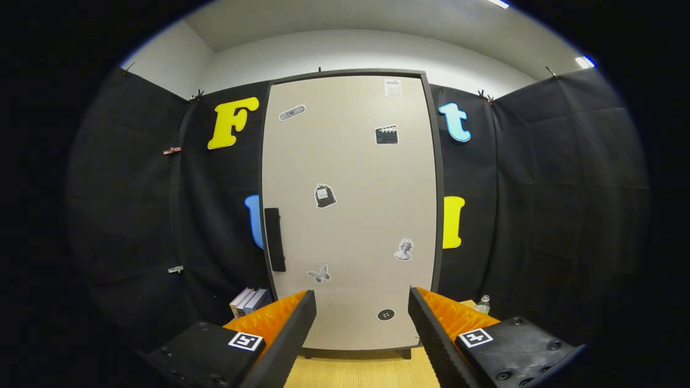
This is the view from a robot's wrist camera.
**Distance of the dark vertical handle located at (273, 239) from the lens? A rough figure will do.**
385 mm.

**Please tell me the depth of the shoe cabinet located at (355, 164) as seen from the camera. A rough figure will do.**
380 mm.

**Please compare pixel (456, 130) and pixel (263, 165) and say which is nearer to the camera.**
Pixel (263, 165).

